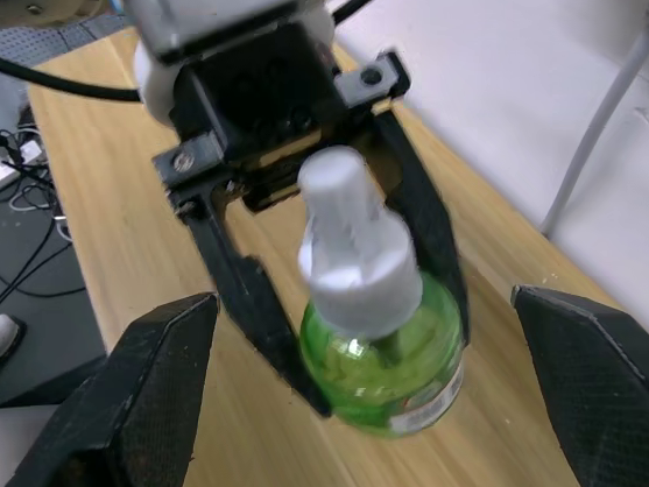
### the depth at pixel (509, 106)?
32.2cm

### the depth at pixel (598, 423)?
7.1cm

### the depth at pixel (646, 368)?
6.4cm

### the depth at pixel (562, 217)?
32.4cm

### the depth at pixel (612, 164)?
26.8cm

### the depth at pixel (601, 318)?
7.4cm

